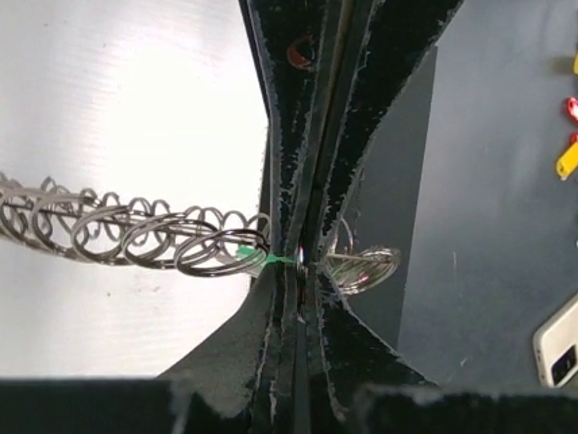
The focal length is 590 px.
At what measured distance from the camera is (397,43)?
93 mm

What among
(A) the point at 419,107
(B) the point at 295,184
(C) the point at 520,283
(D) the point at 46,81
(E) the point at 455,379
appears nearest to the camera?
(B) the point at 295,184

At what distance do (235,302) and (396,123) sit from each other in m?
0.198

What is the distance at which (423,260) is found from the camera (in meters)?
0.516

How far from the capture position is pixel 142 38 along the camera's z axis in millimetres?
358

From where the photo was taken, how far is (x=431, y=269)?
52.4 centimetres

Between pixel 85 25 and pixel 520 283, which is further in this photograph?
pixel 520 283

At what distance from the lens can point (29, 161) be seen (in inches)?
13.02

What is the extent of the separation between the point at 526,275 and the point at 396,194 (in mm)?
213

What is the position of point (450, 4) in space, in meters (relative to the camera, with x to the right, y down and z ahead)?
(0.025, -0.032, 0.088)

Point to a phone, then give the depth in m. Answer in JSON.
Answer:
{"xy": [577, 329], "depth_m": 0.656}

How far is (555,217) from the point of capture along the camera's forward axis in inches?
24.64

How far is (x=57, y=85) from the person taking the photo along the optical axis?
334 millimetres

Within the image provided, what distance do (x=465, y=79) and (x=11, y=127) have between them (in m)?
0.378

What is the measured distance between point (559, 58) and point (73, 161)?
0.504m

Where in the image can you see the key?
(264, 258)

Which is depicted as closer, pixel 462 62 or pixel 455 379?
pixel 462 62

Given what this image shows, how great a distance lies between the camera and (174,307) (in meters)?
0.388

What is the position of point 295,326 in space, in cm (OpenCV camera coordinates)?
(0.1, 1.9, 10.4)
